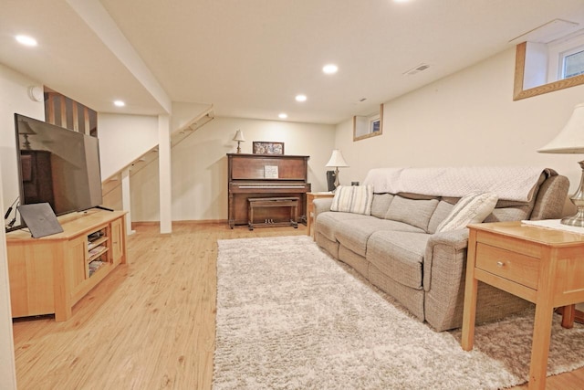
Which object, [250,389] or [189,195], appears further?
[189,195]

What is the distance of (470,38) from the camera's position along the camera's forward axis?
206cm

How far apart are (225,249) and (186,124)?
86.4 inches

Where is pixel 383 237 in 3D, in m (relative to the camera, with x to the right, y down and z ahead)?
(0.73, 0.34, 2.04)

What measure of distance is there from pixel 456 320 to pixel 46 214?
279 centimetres

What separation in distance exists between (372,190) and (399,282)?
1666mm

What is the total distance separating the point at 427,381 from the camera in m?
1.19

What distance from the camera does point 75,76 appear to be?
2.35 m

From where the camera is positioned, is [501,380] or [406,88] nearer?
[501,380]

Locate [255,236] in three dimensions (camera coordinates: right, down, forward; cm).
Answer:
(-58, 65, 401)

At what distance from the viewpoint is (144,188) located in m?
4.61

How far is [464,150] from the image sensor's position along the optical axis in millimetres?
2617

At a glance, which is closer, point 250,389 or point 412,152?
point 250,389

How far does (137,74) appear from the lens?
2.41 m

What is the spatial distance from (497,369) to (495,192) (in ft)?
3.96

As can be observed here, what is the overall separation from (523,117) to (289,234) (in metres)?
3.08

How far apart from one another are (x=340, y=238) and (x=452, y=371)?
57.0 inches

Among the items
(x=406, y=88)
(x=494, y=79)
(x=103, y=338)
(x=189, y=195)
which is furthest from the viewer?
(x=189, y=195)

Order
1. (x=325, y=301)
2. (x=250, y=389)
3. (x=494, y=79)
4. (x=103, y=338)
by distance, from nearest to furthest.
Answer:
(x=250, y=389), (x=103, y=338), (x=325, y=301), (x=494, y=79)

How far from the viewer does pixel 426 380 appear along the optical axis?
1194 mm

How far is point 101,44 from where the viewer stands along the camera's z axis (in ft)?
5.85

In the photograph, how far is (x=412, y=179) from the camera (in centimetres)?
280

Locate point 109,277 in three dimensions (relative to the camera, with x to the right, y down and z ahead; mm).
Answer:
(-1735, 779, 2418)
